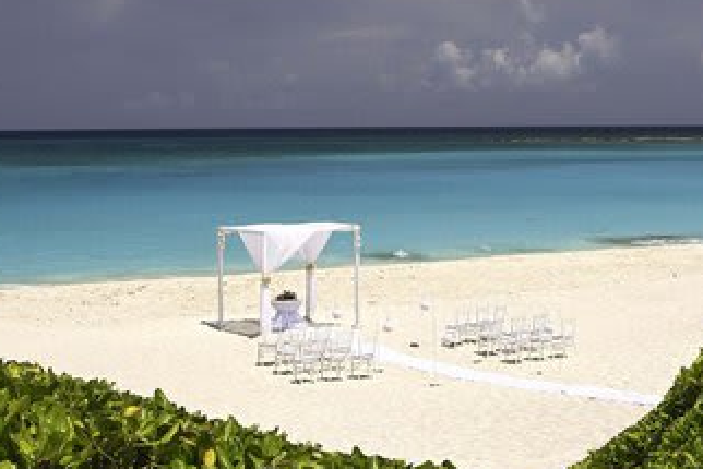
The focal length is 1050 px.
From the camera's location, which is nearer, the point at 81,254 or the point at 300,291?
the point at 300,291

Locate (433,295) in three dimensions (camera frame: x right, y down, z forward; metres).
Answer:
(1.95, 1.44, 24.89)

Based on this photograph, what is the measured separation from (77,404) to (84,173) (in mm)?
78838

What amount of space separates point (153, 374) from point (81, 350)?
73.8 inches

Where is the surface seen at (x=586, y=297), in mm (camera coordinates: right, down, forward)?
(5126, 1384, 22782)

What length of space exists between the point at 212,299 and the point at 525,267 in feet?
31.4

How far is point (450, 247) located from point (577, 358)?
1976 cm

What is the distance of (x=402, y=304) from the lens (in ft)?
76.0

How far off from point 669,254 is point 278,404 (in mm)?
21682

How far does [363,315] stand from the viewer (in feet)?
70.7

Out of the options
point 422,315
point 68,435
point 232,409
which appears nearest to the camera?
point 68,435

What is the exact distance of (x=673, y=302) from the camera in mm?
21593

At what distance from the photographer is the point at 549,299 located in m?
22.9

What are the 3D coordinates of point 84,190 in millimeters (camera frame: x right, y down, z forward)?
(-15547, -2568, 62094)

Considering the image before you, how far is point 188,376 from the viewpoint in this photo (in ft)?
52.1

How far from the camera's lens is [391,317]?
21024 mm

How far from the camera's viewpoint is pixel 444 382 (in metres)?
15.2

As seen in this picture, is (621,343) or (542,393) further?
(621,343)

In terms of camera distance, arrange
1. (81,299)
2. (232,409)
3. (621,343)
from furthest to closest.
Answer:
(81,299) → (621,343) → (232,409)

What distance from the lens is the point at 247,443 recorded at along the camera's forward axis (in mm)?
3343

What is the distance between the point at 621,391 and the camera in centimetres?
1447

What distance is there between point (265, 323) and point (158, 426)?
14928mm
